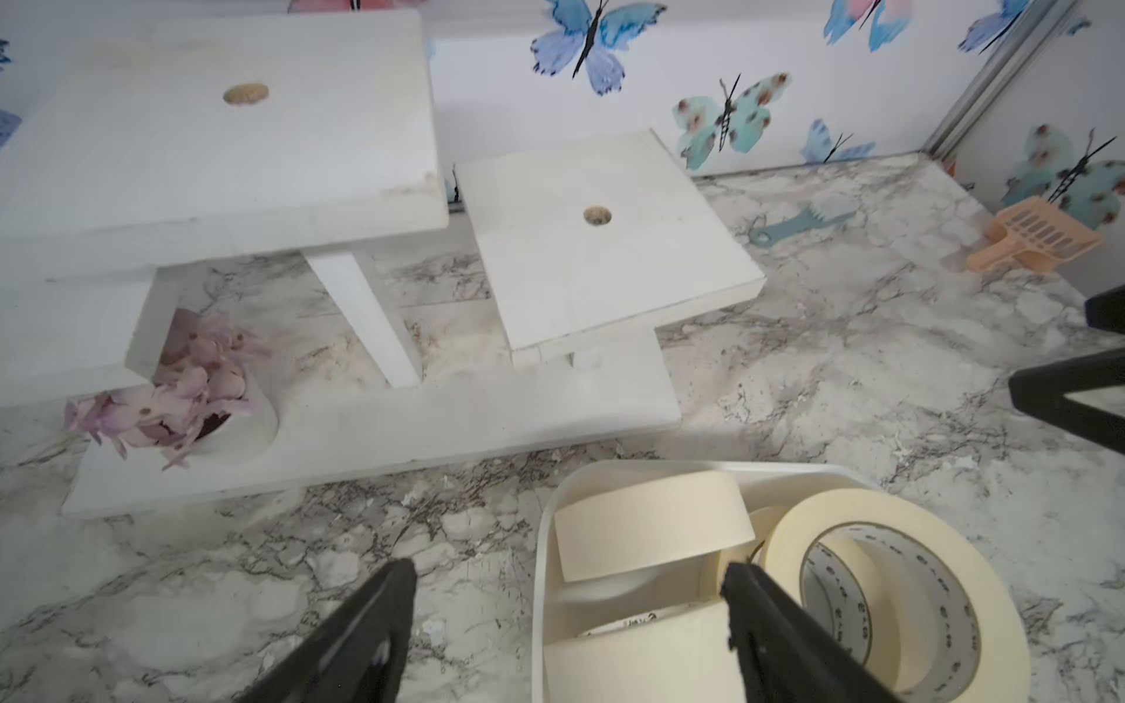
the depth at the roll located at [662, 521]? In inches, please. about 7.8 inches
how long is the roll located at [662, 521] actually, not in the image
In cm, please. about 10.6 centimetres
